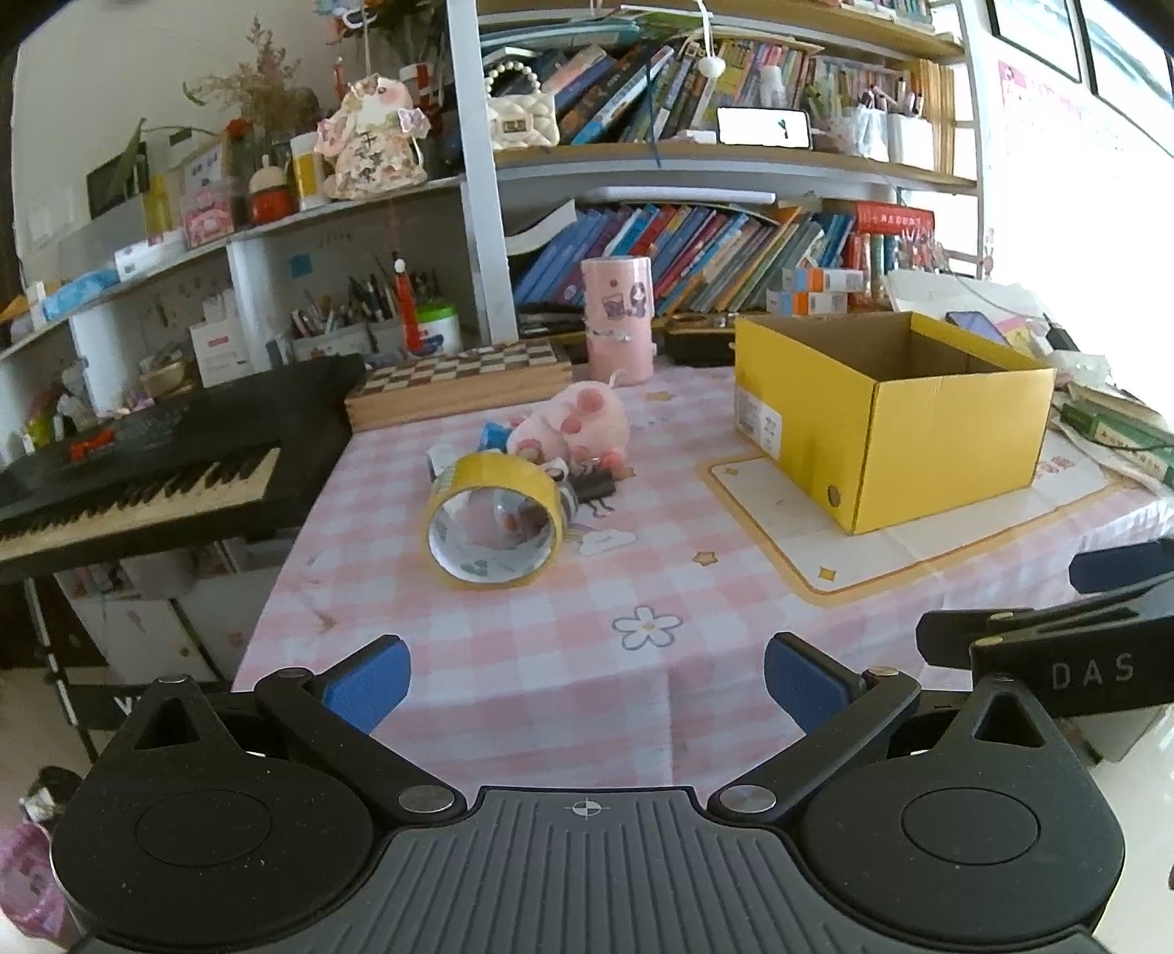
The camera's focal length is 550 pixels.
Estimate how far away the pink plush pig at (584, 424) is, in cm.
47.4
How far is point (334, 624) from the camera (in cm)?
33.8
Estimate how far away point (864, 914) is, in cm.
3.8
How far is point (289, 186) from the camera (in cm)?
64.7
